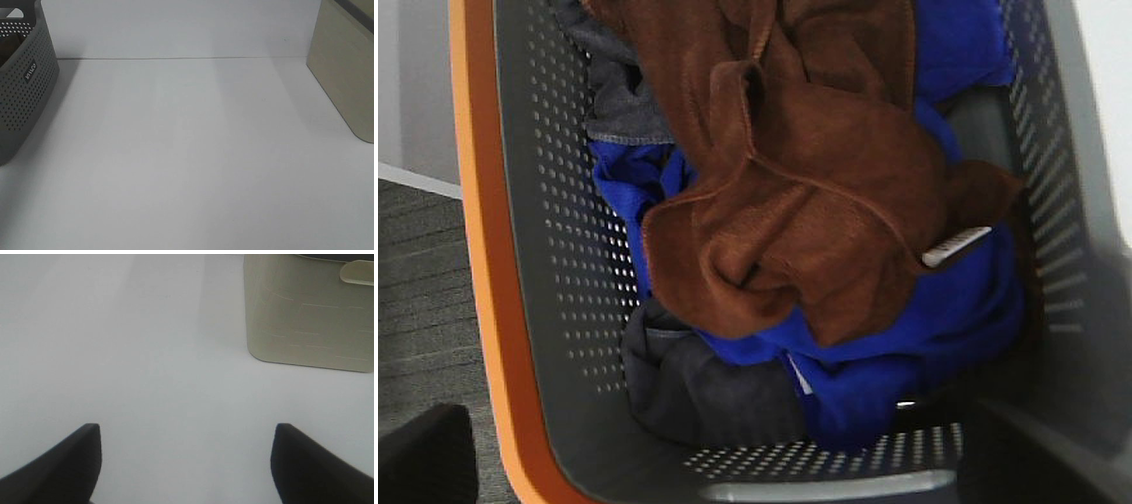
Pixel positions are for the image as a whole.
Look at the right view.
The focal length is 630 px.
### Please say distance from gripper finger tip until the basket at column 554, row 323. [cm] Roughly is fine. Digits only.
23

